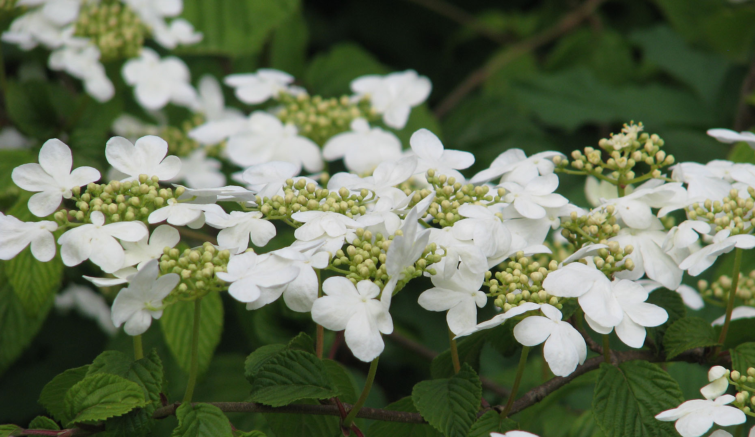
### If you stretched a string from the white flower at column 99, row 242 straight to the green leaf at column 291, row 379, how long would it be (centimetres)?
approximately 7.2 cm

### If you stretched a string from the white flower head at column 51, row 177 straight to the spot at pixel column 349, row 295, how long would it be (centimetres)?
approximately 10.4 cm

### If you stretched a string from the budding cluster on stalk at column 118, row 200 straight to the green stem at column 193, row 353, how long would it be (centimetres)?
approximately 5.2 cm

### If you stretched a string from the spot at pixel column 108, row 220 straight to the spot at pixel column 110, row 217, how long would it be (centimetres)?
approximately 0.2 cm

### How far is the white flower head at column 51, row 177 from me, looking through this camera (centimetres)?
approximately 26.4 cm

